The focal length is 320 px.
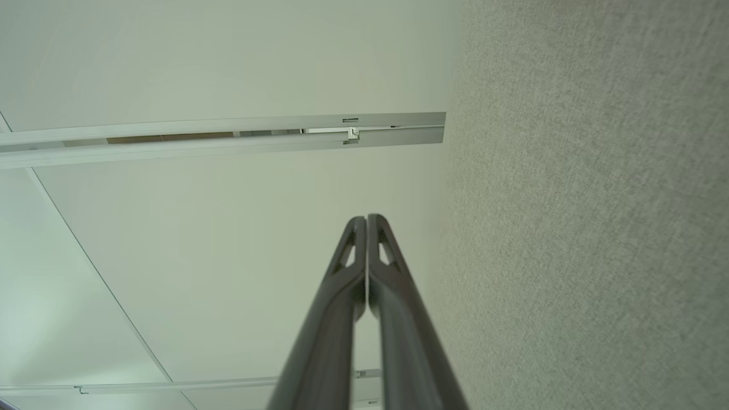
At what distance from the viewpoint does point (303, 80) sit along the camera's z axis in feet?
2.161

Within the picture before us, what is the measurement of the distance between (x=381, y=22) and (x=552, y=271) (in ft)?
1.875

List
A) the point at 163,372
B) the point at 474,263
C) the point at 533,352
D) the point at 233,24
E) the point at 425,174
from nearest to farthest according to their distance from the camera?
1. the point at 533,352
2. the point at 474,263
3. the point at 233,24
4. the point at 425,174
5. the point at 163,372

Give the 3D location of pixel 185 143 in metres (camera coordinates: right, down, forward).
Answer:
(-0.400, -0.138, 0.699)

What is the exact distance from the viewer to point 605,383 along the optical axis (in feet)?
0.546

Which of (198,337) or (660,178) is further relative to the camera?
(198,337)

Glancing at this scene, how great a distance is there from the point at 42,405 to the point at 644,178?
207.1cm

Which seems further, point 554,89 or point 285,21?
point 285,21

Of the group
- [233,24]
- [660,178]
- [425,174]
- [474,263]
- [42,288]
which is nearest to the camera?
[660,178]

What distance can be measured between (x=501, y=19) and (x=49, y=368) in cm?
173.7

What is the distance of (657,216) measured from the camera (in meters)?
0.134

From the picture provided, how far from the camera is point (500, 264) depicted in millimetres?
263

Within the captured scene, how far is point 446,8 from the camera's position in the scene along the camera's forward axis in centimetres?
60.0

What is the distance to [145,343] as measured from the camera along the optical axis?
1.071 m

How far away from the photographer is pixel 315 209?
83.2 cm

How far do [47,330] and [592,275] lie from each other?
149.9 centimetres

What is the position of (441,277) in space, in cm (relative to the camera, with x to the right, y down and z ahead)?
(10.3, 9.6, 43.1)

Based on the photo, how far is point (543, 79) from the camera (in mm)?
198

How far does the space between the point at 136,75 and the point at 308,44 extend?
363 millimetres

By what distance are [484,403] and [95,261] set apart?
1042mm

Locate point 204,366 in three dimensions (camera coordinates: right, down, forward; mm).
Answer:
(-596, 602, 1173)

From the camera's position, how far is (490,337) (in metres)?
0.289

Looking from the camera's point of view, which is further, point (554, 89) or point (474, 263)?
point (474, 263)
